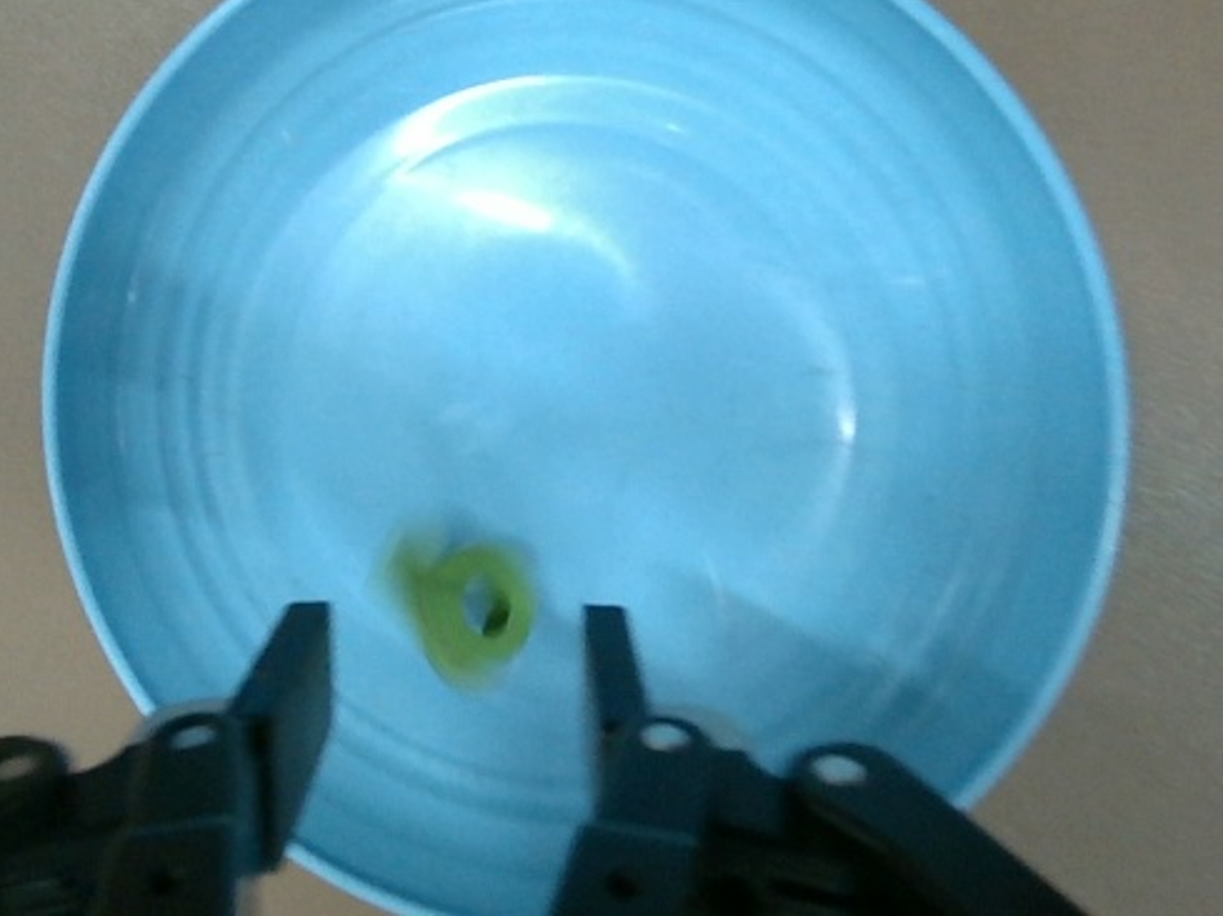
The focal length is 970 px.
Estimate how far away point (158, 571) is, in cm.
20.5
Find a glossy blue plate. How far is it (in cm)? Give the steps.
Location: (856, 166)
Opposite edges: (56, 511), (1097, 250)
Span in pixels = √((1097 − 56)² + (511 − 250)²) = 1073 px
True span ≈ 19.6 cm
Depth = focal length × true span ÷ span in pixels = 970 × 19.6 ÷ 1073 = 17.7 cm
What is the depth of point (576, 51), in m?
0.185
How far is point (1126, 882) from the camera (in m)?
0.195
